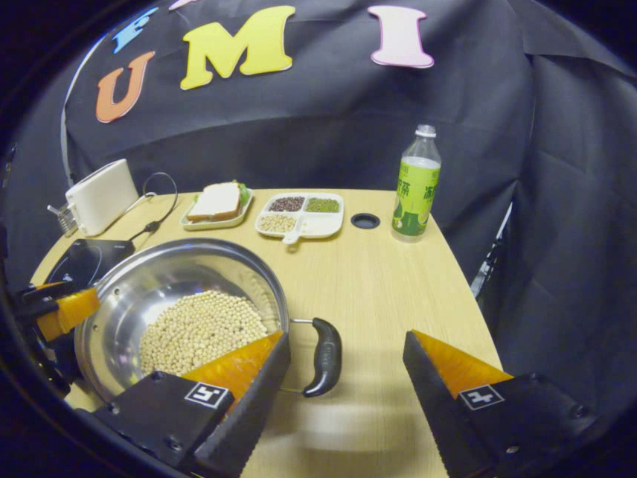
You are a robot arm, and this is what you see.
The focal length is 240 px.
How far off is the surface at [410, 385] from whoever took this picture?
=> approximately 18.5 cm
How far off is the pot at [166, 284] from whoever took this picture?
=> approximately 27.5 cm
How far off is the surface at [295, 165] from whoever took this picture?
=> approximately 65.8 cm
